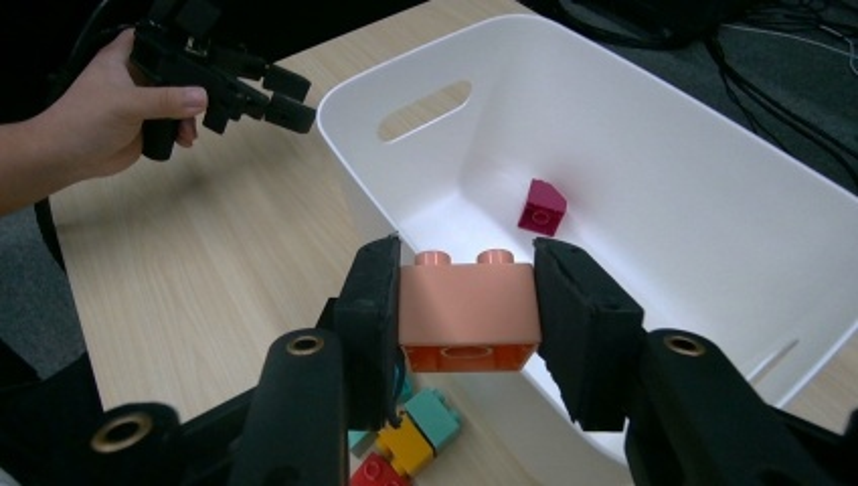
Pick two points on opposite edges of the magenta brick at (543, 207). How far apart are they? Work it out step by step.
Real size: about 3.0 cm
Opposite edges: (526, 202), (563, 213)
Size in pixels = sqrt((563 - 526)^2 + (213 - 202)^2) = 39 px
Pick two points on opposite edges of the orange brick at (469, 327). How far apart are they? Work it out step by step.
Real size: about 2.6 cm
Opposite edges: (469, 264), (469, 371)
Size in pixels = 371 - 264 = 107 px
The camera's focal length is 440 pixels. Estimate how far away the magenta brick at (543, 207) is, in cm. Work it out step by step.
Distance = focal length * real size / size in pixels = 440 * 3.0 / 39 = 33.8 cm
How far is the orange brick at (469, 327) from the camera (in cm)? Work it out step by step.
Distance = focal length * real size / size in pixels = 440 * 2.6 / 107 = 10.7 cm
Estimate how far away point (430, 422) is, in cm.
26.4
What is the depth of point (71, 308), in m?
1.07
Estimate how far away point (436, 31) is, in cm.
56.7
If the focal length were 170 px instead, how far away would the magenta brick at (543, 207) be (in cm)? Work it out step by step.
Distance = focal length * real size / size in pixels = 170 * 3.0 / 39 = 13.1 cm
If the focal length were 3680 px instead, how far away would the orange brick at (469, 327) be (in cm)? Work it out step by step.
Distance = focal length * real size / size in pixels = 3680 * 2.6 / 107 = 89.4 cm
